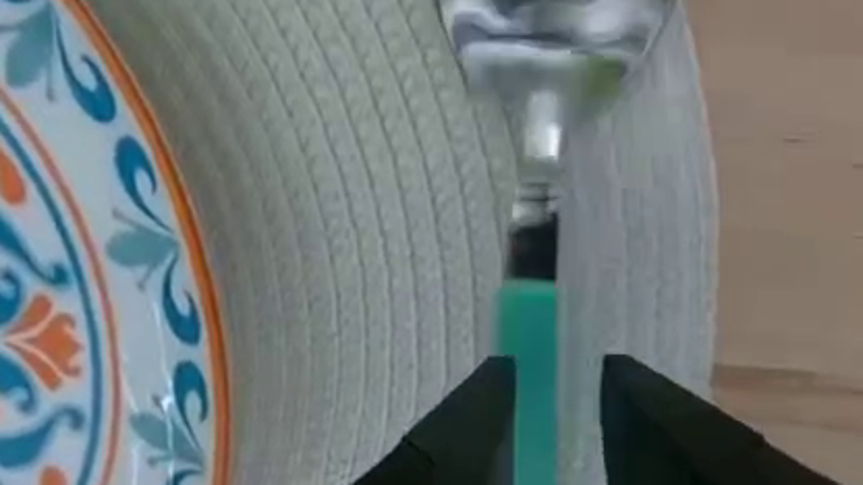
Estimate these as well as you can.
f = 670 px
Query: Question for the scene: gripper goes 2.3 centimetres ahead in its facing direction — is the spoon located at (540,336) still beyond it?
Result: nope
